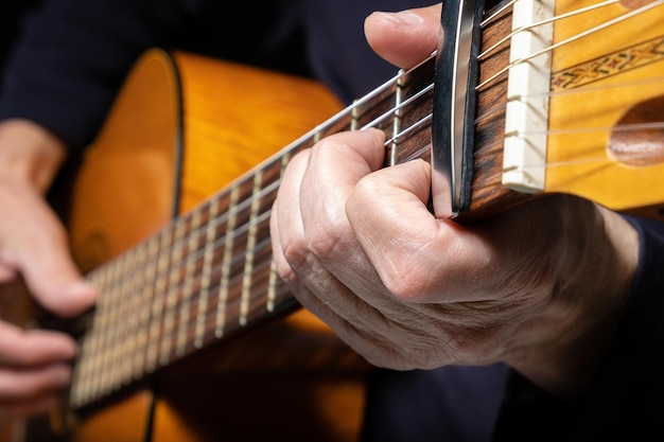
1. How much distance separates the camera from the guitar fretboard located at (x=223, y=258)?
Its depth is about 70.5 centimetres.
